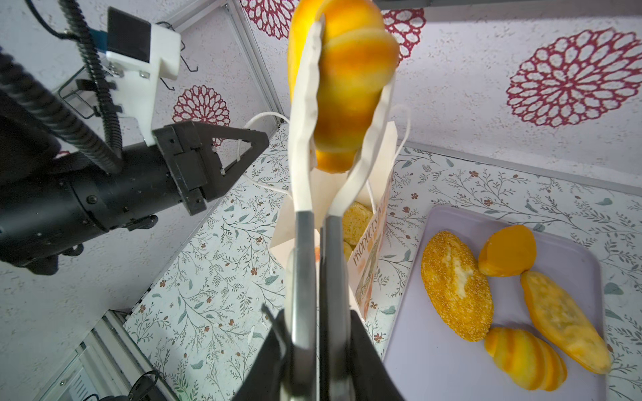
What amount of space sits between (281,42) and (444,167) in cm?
54.3

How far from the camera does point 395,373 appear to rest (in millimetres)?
368

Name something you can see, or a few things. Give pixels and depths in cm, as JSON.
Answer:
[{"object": "roll", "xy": [346, 87], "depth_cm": 9.7}]

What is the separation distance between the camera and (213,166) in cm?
20.1

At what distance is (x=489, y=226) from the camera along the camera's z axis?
17.90 inches

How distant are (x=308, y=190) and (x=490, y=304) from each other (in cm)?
42.4

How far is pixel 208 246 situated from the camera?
0.597 m

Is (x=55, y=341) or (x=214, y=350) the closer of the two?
(x=214, y=350)

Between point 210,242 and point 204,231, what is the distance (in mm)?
45

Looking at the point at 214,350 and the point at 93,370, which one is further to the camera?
the point at 93,370

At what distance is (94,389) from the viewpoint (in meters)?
0.468

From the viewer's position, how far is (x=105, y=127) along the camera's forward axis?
0.546 ft

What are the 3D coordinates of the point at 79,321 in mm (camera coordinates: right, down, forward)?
(-556, 275, 520)

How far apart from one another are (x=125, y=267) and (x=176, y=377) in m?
0.296

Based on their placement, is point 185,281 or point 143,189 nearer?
point 143,189

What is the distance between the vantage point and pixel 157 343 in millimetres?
490

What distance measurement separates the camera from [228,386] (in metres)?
0.416

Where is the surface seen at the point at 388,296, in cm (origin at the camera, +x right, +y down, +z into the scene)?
(13.4, 18.4, 43.3)
